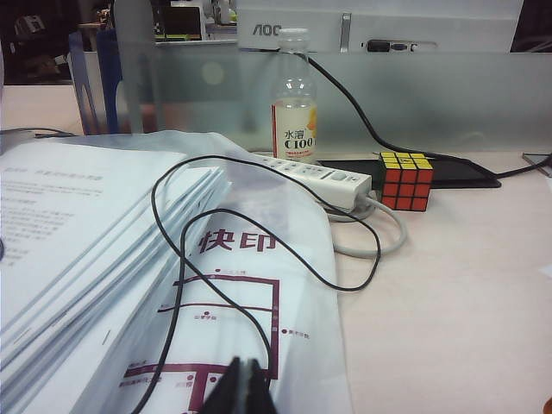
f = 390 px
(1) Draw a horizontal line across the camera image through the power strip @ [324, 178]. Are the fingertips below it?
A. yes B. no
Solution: A. yes
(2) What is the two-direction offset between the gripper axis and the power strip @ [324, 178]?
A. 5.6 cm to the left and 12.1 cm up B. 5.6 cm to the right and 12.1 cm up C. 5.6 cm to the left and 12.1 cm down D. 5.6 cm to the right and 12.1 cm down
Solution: D. 5.6 cm to the right and 12.1 cm down
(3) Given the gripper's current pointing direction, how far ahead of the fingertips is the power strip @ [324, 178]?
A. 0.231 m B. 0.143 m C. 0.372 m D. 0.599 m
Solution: C. 0.372 m
